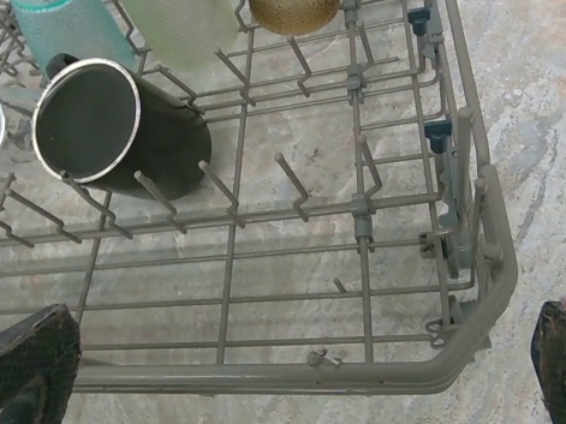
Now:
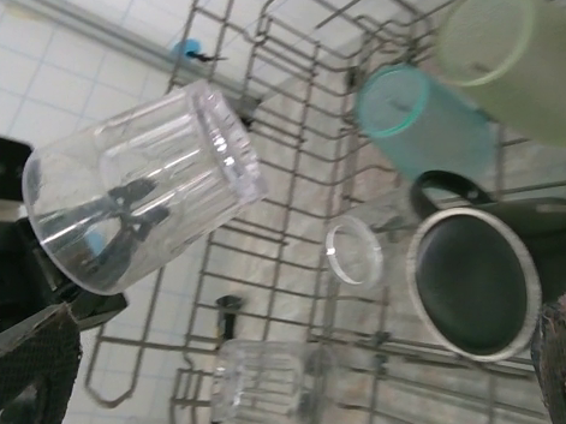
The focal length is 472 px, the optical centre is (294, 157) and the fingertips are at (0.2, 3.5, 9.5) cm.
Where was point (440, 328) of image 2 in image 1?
[52, 161]
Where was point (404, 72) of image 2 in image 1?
out of view
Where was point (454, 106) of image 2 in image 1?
[104, 16]
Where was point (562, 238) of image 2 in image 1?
[173, 112]
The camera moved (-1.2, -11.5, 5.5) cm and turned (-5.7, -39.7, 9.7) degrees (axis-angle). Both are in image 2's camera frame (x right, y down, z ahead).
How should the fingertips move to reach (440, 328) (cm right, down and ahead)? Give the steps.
In image 1: (52, 161)
Lens distortion: small
Corrected for the turn = (52, 161) rotated by (5.7, 39.7, -9.7) degrees = (398, 124)
Parallax in y = 124 - 328 = -204 px
Pixels from centre = 124 - 157 = -33 px
Depth = (focal length × move down - pixels from centre × move ahead) / parallax = (472 × (-11.5) - (-33) × 5.5) / (-204) = (-5428 - (-181.5)) / (-204) = -5246.5 / (-204) = 25.7 cm
Right of the camera = (x - centre x) × depth / focal length = (440 - 294) × 25.7 / 472 = 7.9 cm
Down from the camera = (y - centre y) × depth / focal length = (328 - 157) × 25.7 / 472 = 9.3 cm
From the fingertips = (right, down, depth) - fingertips = (7.9, 9.3, 25.7) - (0.2, 3.5, 9.5) = (7.7, 5.8, 16.2) cm
Between the fingers? no
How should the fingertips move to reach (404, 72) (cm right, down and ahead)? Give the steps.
In image 1: out of view, so can't triangulate
Depth ≈ 32.3 cm
Right of the camera = (x - centre x) × depth / focal length = (404 - 294) × 32.3 / 472 = 7.5 cm
Down from the camera = (y - centre y) × depth / focal length = (72 - 157) × 32.3 / 472 = -5.8 cm
From the fingertips = (right, down, depth) - fingertips = (7.5, -5.8, 32.3) - (0.2, 3.5, 9.5) = (7.3, -9.3, 22.8) cm
Between the fingers? no
